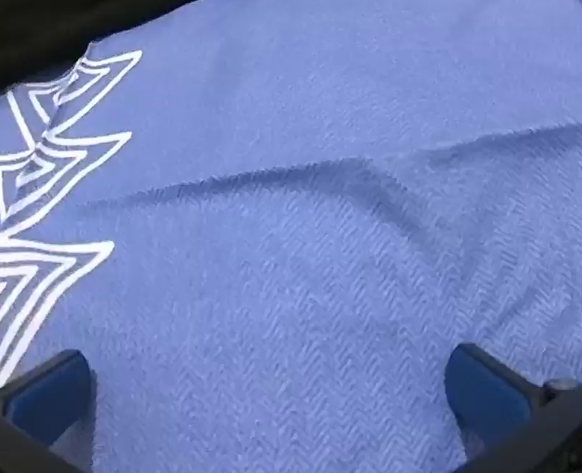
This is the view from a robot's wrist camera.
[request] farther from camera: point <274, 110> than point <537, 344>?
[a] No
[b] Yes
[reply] [b]
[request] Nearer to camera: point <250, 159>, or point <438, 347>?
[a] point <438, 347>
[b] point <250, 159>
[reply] [a]
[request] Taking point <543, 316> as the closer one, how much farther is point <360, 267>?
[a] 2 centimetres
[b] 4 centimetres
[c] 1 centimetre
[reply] [a]
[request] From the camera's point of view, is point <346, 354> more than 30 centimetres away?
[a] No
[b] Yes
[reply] [a]
